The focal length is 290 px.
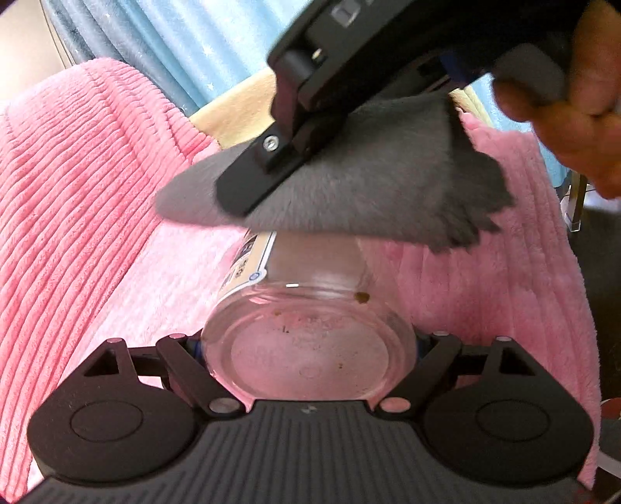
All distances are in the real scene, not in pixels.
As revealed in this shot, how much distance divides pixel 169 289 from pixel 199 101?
20.22 inches

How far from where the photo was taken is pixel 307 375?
98mm

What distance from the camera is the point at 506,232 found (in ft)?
0.492

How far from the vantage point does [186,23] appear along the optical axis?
457mm

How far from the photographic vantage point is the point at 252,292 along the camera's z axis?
0.095 metres

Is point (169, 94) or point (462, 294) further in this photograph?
point (169, 94)

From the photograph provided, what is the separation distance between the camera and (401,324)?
0.304ft

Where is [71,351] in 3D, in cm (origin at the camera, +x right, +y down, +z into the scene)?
(-36.0, 14.5, 30.7)

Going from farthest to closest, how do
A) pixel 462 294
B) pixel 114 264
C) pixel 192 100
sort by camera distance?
1. pixel 192 100
2. pixel 114 264
3. pixel 462 294

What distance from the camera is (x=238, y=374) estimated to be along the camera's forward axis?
0.100m

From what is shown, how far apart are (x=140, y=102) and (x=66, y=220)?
30.5cm

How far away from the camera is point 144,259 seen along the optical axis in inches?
16.58

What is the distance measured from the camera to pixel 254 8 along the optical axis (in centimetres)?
45.6

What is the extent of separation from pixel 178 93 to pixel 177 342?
0.690 meters

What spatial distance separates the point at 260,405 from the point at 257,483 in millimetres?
23

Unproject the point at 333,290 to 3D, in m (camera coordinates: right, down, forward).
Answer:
(0.007, 0.011, 0.092)

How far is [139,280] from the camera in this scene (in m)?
0.371

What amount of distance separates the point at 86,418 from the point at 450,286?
165 millimetres

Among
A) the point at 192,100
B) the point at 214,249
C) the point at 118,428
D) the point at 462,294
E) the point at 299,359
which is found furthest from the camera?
the point at 192,100

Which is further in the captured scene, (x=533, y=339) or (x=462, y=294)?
(x=462, y=294)

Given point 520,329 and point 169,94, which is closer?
point 520,329

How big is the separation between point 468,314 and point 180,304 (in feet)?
0.835

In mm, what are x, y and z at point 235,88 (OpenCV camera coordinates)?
(-142, -315, 469)
